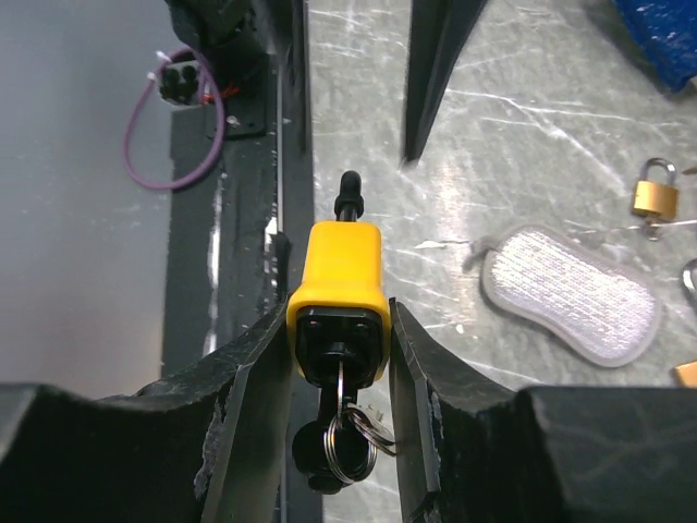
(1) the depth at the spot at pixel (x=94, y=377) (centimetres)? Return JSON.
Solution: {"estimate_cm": 41.8}
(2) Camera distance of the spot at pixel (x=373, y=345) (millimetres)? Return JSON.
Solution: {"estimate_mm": 117}
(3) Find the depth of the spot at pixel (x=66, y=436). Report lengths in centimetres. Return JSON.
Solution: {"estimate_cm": 3.8}
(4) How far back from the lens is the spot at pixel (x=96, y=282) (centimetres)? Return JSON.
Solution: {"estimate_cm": 45.0}
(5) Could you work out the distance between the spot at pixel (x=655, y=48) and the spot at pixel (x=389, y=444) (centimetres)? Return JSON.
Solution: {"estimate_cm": 49.6}
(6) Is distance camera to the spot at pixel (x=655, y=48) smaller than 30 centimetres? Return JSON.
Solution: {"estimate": false}
